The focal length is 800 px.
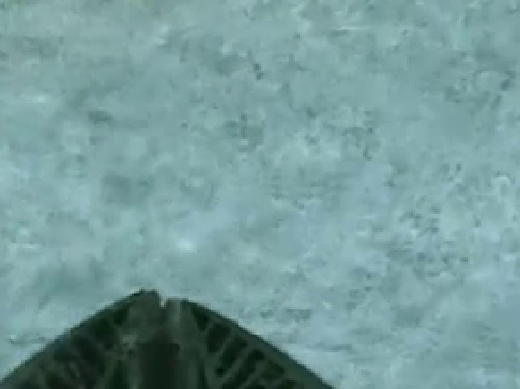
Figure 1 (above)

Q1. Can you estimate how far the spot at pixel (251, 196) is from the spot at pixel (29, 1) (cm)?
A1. 6.3 centimetres

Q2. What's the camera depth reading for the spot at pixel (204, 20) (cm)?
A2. Approximately 17.1 centimetres.

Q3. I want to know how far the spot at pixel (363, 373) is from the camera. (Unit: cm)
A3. I'd say 16.9 centimetres.

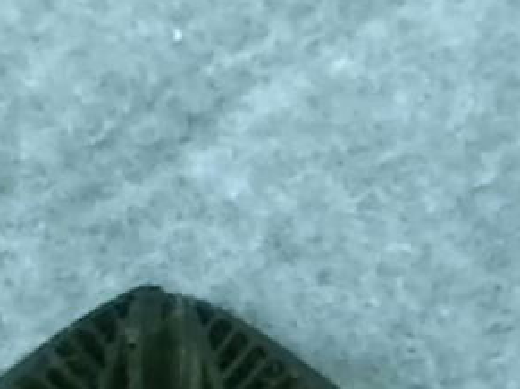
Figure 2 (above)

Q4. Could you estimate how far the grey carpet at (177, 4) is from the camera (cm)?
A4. I'd say 10.6 centimetres.

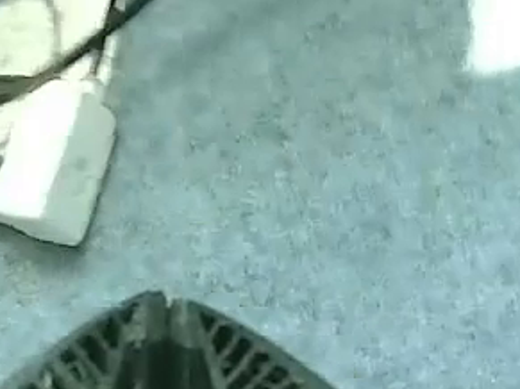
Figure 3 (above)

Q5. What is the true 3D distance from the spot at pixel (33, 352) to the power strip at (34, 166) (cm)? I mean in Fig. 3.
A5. The distance is about 6.3 centimetres.

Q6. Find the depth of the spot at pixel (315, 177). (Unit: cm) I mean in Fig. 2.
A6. Estimated at 11.1 centimetres.

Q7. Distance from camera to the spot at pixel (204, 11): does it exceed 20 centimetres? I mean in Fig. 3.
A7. Yes.

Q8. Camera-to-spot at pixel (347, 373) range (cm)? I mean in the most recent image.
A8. About 25.2 centimetres.

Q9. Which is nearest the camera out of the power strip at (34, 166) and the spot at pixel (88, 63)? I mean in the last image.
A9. That's the power strip at (34, 166).

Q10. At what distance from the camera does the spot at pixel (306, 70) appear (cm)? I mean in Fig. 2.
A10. 10.7 centimetres or so.

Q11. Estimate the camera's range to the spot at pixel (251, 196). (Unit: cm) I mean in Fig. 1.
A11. It's roughly 17.0 centimetres from the lens.

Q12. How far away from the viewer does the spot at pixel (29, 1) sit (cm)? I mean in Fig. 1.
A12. The spot at pixel (29, 1) sits about 16.9 centimetres away.

